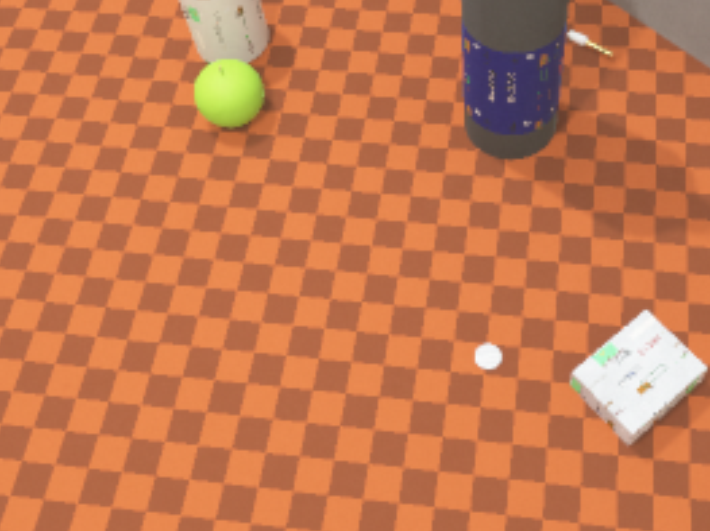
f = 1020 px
Need depth of the box at pixel (638, 376) from the camera. Measure in cm. A rough figure will do. Digits only.

79

Looking at this photo, what's the depth of the bottle at pixel (514, 12), in cm? A rough figure will do. Digits only.

76

Judge whether pixel (708, 28) lies more than 180 centimetres away from the camera.

No.

For this photo, is pixel (435, 518) or pixel (201, 28) closer to the camera?

pixel (435, 518)

Find the distance between the can at pixel (220, 1) and the camera. Measure in cm. A rough figure will do. Digits only.

93

